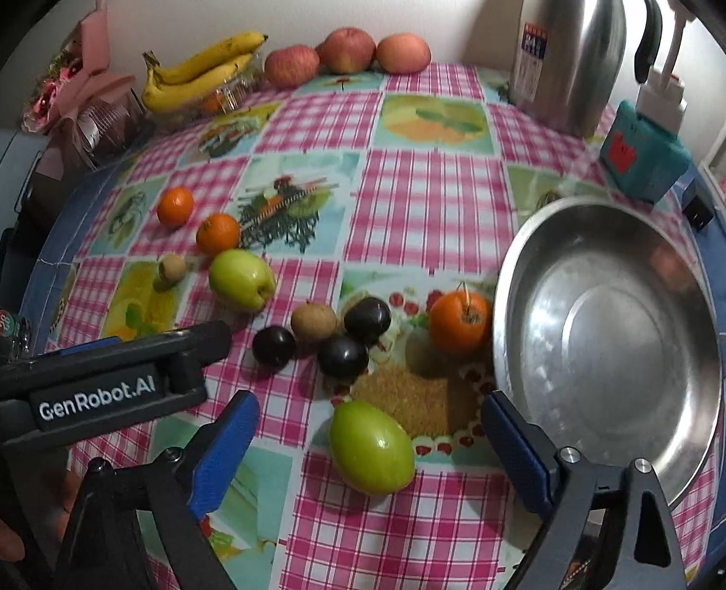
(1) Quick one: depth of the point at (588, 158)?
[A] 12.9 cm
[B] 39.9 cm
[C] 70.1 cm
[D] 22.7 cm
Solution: [D] 22.7 cm
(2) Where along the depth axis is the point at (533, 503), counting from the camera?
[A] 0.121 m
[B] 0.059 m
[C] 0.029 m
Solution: [B] 0.059 m
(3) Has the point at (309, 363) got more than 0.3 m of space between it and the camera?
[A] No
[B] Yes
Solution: [A] No
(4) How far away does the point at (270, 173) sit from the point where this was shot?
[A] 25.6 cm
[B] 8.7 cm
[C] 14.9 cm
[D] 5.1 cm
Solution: [A] 25.6 cm
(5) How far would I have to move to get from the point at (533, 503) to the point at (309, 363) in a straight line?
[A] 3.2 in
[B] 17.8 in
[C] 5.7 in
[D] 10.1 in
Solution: [C] 5.7 in
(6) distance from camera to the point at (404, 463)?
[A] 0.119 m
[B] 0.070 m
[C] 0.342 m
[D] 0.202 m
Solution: [A] 0.119 m
